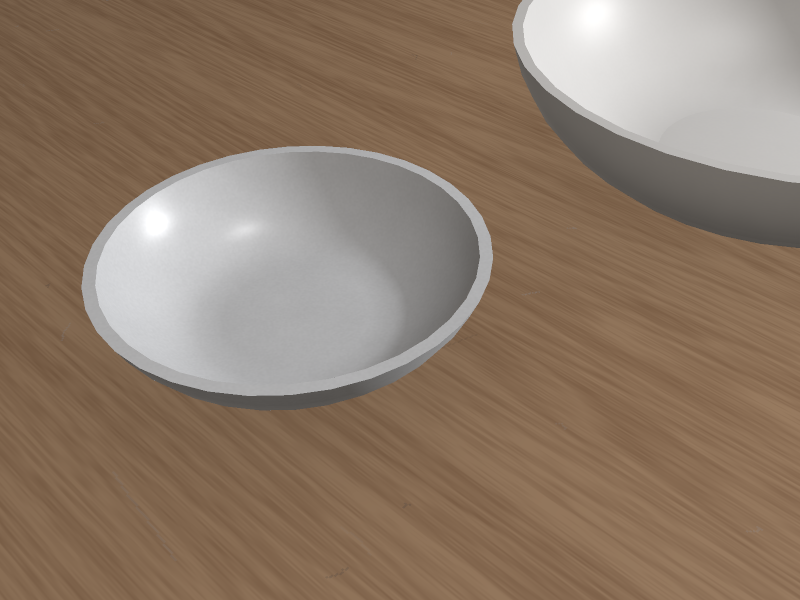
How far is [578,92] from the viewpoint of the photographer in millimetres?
296

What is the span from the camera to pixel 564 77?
11.58 inches

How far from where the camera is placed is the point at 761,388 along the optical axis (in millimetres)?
219

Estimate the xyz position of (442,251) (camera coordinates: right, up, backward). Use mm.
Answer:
(11, 12, -240)

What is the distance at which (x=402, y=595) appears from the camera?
0.591 feet

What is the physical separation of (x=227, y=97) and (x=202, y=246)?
0.099m

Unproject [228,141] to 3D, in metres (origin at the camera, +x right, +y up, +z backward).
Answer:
(-0.055, 0.051, -0.309)

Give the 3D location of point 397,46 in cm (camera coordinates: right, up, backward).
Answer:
(-0.1, 9.4, -36.0)

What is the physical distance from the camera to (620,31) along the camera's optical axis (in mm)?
316

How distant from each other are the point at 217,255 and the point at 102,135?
90 mm

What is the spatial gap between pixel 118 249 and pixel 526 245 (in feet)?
0.350

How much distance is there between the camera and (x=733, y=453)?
0.205m

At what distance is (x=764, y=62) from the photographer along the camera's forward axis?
1.050 feet

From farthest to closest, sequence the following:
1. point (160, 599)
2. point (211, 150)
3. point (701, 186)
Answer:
point (211, 150) > point (701, 186) > point (160, 599)

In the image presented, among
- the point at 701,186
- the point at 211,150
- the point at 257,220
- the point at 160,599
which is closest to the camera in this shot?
the point at 160,599

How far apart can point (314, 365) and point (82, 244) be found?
8.8cm

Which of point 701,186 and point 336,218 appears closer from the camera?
point 701,186

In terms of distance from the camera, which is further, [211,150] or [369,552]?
[211,150]

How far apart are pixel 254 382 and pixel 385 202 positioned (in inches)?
2.53

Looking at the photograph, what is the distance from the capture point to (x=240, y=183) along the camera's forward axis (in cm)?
25.7

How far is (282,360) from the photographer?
22.4 centimetres

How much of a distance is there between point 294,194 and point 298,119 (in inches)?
2.64

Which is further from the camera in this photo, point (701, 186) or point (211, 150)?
point (211, 150)
